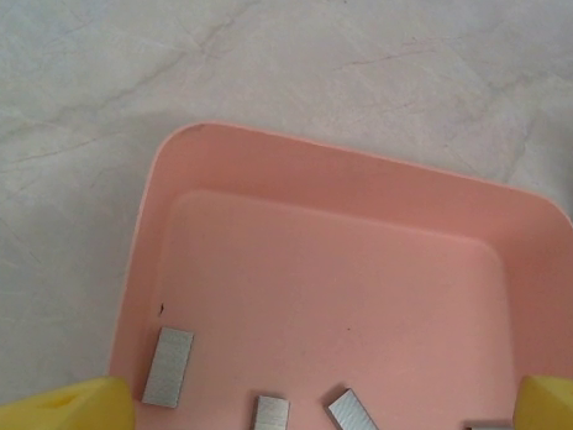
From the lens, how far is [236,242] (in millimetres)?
206

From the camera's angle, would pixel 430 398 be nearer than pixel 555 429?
No

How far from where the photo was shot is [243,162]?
7.63 inches

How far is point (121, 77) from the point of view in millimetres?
223

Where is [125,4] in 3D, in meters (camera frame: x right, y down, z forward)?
(-0.077, -0.101, 0.238)

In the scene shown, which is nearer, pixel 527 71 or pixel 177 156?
pixel 177 156

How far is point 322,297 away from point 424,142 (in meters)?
0.107

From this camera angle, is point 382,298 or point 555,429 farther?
point 382,298

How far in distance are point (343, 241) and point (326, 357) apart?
0.052m

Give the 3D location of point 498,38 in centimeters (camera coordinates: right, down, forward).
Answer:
(13.8, -11.5, 30.7)

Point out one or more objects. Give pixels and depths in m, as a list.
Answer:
- tray [340,162]: 0.192 m
- tabletop [303,20]: 0.266 m

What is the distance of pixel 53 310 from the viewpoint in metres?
0.180

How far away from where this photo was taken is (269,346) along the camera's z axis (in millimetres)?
194

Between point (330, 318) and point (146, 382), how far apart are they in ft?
0.250

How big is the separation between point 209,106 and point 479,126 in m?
0.154

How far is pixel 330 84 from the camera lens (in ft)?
0.832

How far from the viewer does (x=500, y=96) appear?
28.7 cm

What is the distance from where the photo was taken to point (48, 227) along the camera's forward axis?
0.190 m
